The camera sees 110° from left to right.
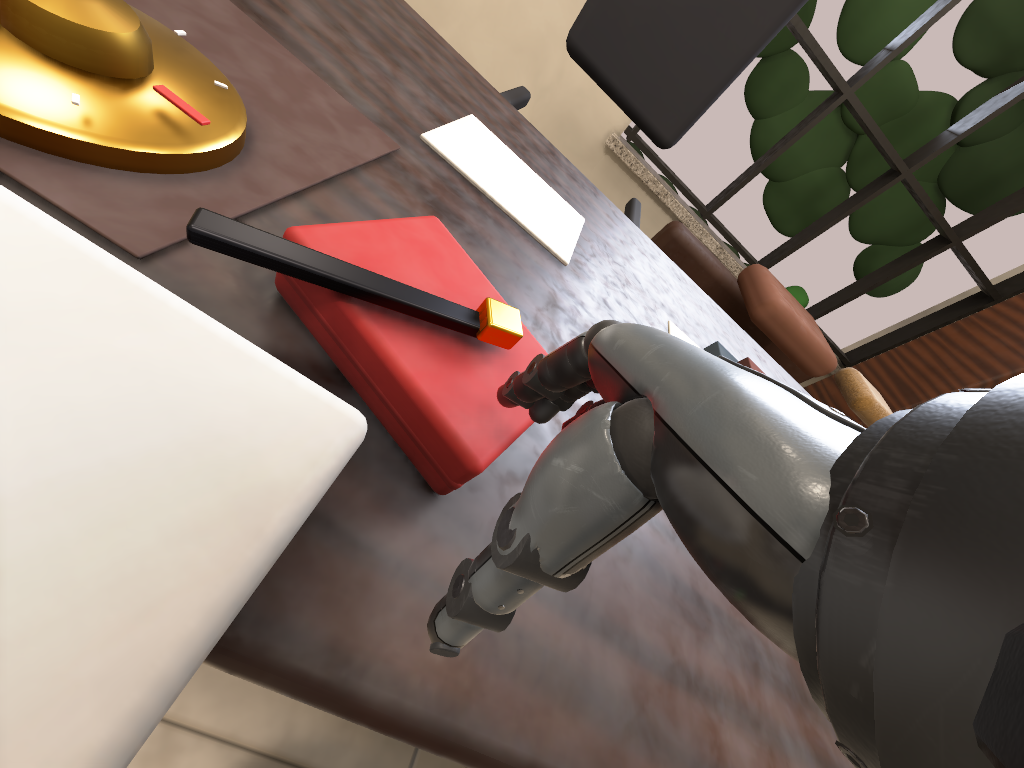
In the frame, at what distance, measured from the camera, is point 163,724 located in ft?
2.01

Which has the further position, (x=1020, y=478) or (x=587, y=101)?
(x=587, y=101)

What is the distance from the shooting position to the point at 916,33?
5.440 ft

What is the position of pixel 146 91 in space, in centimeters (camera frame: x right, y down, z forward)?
(-25.5, -20.4, 25.3)

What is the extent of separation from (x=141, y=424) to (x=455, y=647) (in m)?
0.12

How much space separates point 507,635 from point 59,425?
0.24 m

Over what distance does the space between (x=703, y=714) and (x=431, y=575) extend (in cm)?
26.5

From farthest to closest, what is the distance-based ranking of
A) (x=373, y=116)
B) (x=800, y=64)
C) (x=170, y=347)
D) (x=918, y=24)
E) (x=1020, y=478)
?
1. (x=800, y=64)
2. (x=918, y=24)
3. (x=373, y=116)
4. (x=170, y=347)
5. (x=1020, y=478)

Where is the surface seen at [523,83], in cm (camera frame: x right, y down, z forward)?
(7.1, -184.4, 222.1)

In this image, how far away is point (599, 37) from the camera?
1.11 meters

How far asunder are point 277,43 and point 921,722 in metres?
0.64

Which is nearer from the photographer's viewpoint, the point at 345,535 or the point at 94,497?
the point at 94,497

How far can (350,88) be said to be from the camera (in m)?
0.46

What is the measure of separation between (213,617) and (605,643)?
0.916 ft

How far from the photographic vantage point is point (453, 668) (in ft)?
0.70

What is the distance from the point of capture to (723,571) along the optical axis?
2.37 inches

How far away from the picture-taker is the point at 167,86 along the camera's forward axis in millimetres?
265

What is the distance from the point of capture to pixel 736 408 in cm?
6.6

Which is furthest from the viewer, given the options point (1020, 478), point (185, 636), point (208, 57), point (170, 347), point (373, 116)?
point (373, 116)

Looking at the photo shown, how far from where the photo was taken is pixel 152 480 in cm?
9.0

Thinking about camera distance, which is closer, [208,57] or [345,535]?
[345,535]

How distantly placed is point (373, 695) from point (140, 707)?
5.83 inches

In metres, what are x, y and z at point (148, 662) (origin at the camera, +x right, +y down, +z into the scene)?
(-0.077, 0.059, 0.076)
